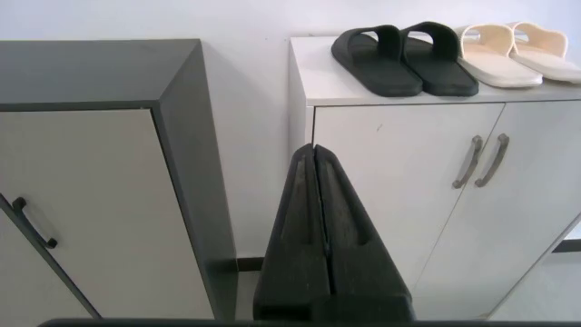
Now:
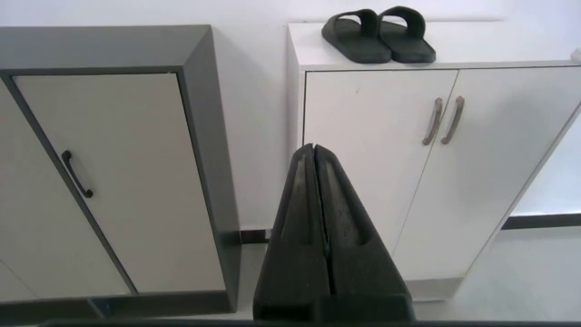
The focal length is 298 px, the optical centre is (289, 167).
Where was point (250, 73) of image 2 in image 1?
[247, 92]
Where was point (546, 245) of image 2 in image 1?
out of view
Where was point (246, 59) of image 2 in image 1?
[242, 77]
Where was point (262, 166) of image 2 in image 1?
[261, 192]
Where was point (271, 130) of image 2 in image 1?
[271, 154]
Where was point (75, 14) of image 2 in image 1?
[42, 27]
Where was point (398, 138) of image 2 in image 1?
[423, 180]
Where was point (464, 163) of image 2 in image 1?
[499, 205]
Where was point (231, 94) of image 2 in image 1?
[225, 116]
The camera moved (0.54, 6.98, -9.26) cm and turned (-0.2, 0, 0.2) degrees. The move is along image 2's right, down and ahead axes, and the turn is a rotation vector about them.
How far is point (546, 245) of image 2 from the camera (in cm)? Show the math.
In image 1: out of view, so can't triangulate
Estimated depth: about 105.3 cm
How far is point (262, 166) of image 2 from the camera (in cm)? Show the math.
In image 1: (261, 192)
Lens distortion: small
Corrected for the turn = (261, 192) rotated by (0.2, 0, -0.2) degrees = (261, 191)
Shift in y = 191 - 166 = 25 px
Pixels from centre = 191 - 167 = 24 px
Depth = (focal length * move down - pixels from centre * move ahead) / shift = (298 * 6.98 - 24 * (-9.26)) / 25 = (2080.04 - (-222.24)) / 25 = 2302.28 / 25 = 92.1 cm
